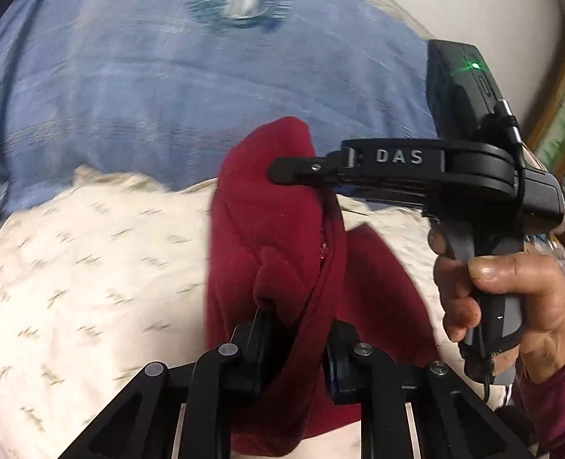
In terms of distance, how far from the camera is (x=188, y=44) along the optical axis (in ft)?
0.739

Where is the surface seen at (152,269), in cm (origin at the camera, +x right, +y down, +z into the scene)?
(-11.8, 3.6, 20.4)

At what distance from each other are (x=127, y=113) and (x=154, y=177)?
0.092 meters

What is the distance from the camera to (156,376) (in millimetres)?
63

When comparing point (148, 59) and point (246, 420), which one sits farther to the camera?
point (148, 59)

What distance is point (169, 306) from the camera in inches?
7.31

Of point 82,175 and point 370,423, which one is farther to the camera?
point 82,175

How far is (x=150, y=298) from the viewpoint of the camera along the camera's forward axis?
7.19 inches

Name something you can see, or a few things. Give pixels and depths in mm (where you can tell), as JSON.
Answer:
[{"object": "cream leaf-print pillow", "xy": [91, 270], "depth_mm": 170}, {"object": "dark red garment", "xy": [268, 237]}]

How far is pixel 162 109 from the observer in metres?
0.251

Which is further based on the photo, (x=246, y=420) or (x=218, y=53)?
(x=218, y=53)

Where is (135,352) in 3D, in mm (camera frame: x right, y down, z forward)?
(-108, 88, 143)

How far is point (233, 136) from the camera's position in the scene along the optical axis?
11.27 inches

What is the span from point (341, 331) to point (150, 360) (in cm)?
14.1

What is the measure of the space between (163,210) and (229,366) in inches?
9.45

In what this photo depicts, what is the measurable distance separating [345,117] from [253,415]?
0.335 metres

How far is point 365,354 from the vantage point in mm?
73

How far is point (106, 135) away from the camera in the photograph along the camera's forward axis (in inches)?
9.51
